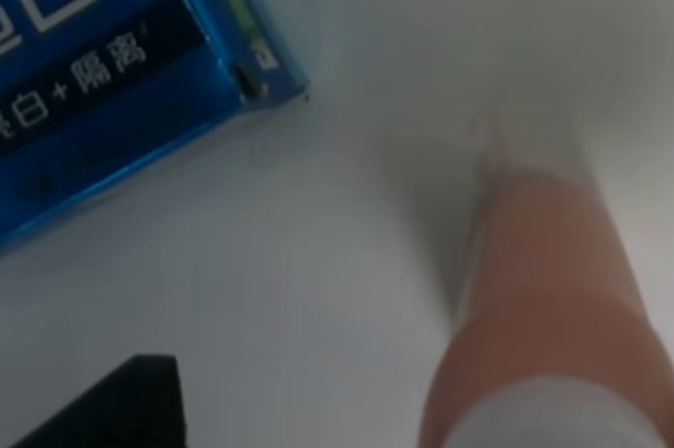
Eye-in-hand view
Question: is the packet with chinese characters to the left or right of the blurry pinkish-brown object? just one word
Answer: left

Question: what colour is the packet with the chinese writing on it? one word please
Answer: blue

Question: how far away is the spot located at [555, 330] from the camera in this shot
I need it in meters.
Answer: 0.104 m

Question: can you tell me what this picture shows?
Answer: a close-up of a pale surface with a shiny packet with chinese characters at the top left, a blurry pinkish-brown rounded object with a whitish end on the right, and a dark shape at the bottom left.

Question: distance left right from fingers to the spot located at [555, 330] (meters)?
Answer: 0.008 m to the right

